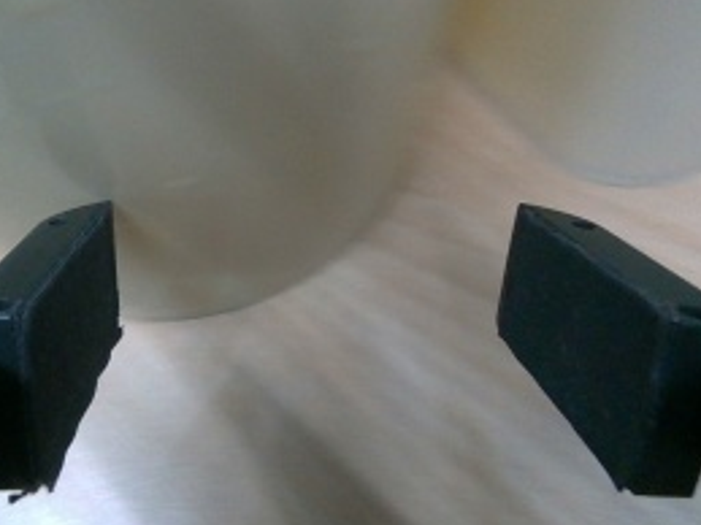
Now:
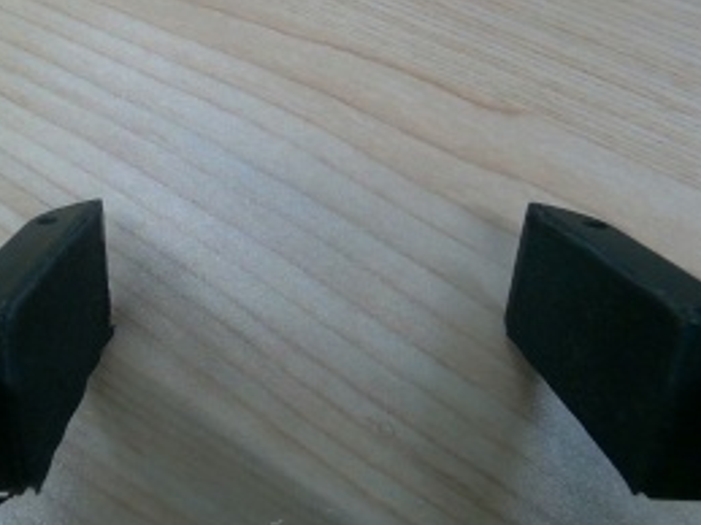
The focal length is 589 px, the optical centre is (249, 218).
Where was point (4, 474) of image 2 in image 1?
on the gripper
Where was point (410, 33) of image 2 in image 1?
out of view
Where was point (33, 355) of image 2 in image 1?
on the gripper
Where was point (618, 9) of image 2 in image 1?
out of view
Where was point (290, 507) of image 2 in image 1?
out of view
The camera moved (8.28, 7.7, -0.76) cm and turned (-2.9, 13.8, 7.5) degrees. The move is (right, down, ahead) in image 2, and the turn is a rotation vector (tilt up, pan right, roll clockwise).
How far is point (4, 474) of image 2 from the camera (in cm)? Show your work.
Match in image 1: it moves with the camera, so can't triangulate
Depth by eye ≈ 6.6 cm
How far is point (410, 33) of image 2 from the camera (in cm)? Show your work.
Match in image 1: out of view, so can't triangulate
Depth by eye ≈ 13.9 cm
